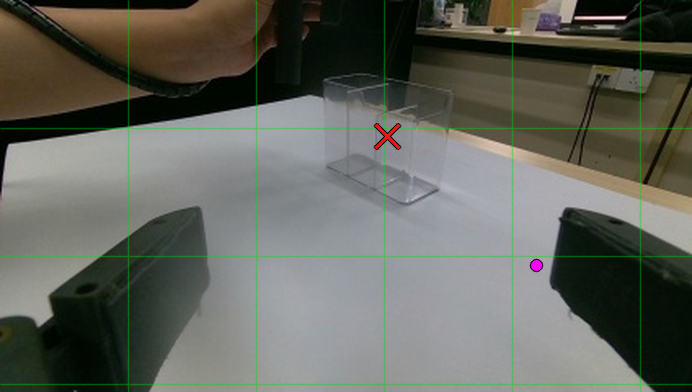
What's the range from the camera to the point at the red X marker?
326 millimetres.
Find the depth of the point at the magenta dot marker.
263 millimetres.
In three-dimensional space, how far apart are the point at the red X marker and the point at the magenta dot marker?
161 millimetres.
